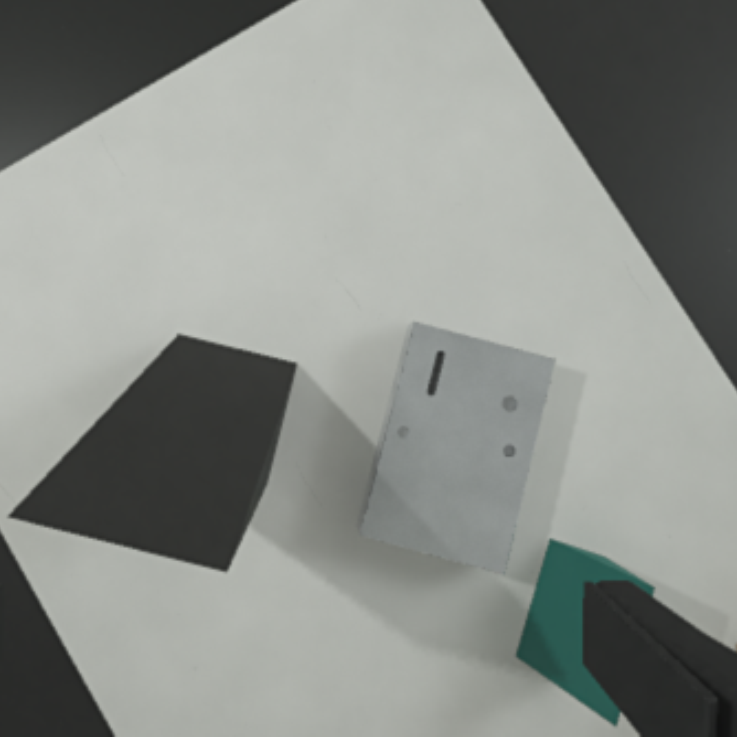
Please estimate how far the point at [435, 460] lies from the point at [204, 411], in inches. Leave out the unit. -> 4.7
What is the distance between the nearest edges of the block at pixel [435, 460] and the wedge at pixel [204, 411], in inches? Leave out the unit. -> 2.0
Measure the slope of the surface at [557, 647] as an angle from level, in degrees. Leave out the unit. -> 61
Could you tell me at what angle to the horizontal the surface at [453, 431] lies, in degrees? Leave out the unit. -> 0
